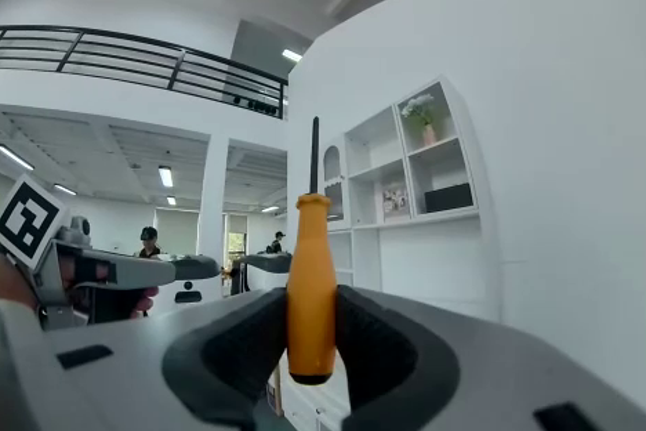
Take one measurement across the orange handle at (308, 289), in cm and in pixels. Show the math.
Real span: about 2.5 cm
Edge pixels: (287, 289), (336, 289)
Apparent span = 336 - 287 = 49 px
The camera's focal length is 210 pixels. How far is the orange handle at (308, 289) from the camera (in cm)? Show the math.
Depth = focal length * real span / apparent span = 210 * 2.5 / 49 = 10.7 cm
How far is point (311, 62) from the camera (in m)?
2.430
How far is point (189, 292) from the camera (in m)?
1.095
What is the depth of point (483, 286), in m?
0.746
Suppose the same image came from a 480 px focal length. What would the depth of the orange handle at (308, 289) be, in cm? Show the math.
Depth = focal length * real span / apparent span = 480 * 2.5 / 49 = 24.5 cm
